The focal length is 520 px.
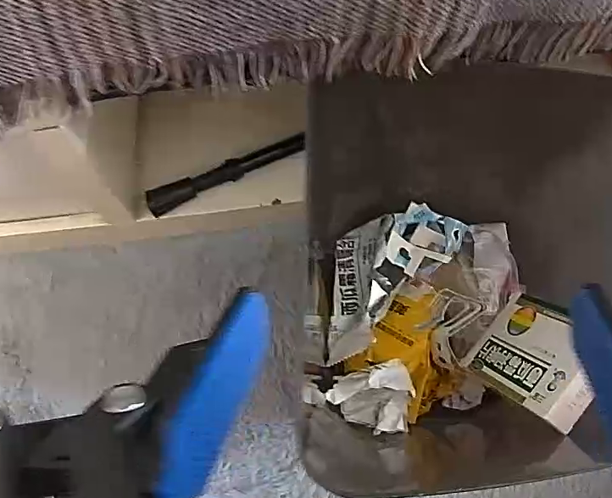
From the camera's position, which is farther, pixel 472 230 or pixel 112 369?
pixel 112 369

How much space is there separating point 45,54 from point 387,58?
14.1 centimetres

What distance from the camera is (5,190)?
0.37 meters

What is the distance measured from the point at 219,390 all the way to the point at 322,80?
162mm

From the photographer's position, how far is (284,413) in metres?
0.40

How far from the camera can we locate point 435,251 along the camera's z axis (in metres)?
0.33

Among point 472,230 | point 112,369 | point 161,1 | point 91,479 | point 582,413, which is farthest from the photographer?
point 112,369

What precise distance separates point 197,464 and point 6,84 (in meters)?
0.17

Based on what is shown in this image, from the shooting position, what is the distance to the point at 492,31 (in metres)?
0.20

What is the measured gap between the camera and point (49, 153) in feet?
0.96

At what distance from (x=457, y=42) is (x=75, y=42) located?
156 millimetres

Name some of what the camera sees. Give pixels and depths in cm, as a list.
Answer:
- white paper ball (375, 393): 31.5 cm
- black rod (225, 172): 39.8 cm

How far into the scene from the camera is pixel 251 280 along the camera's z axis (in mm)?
421

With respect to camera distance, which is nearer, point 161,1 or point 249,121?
point 161,1

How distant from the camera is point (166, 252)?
42.5cm

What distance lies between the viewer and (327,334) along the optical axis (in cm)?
34.2

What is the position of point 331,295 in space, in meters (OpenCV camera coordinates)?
(0.017, 0.032, 0.360)

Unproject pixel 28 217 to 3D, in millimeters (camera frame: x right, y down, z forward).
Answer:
(-238, -16, 401)
